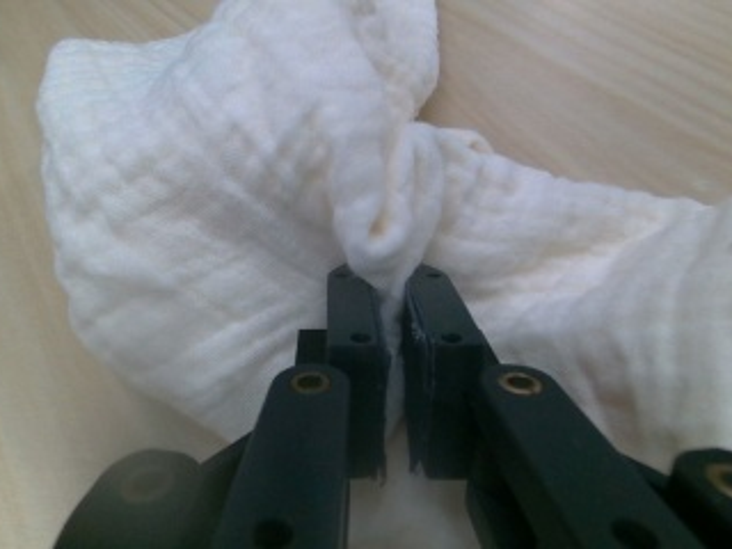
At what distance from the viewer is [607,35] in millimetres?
150

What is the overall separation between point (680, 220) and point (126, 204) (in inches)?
4.54

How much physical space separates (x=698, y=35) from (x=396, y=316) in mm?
125

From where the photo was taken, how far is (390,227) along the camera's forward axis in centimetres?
10.1

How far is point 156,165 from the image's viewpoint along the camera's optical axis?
105 mm

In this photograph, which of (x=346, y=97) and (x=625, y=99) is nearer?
(x=346, y=97)

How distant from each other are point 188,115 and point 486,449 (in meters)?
0.088

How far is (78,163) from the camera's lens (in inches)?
4.37

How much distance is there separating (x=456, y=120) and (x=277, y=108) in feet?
0.202

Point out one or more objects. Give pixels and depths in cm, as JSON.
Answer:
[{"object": "crumpled cloth", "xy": [200, 229], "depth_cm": 10.7}]

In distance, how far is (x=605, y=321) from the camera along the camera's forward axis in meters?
0.093

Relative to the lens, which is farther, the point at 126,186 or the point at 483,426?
the point at 126,186

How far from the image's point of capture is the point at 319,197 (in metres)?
0.103

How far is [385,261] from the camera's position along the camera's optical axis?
9.9 centimetres

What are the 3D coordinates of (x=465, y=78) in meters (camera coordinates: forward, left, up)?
(0.152, -0.030, 0.059)

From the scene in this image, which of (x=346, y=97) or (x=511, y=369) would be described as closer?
(x=511, y=369)

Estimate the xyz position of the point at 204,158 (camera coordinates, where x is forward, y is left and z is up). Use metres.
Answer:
(0.103, 0.034, 0.024)

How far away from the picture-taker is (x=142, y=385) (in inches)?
4.07
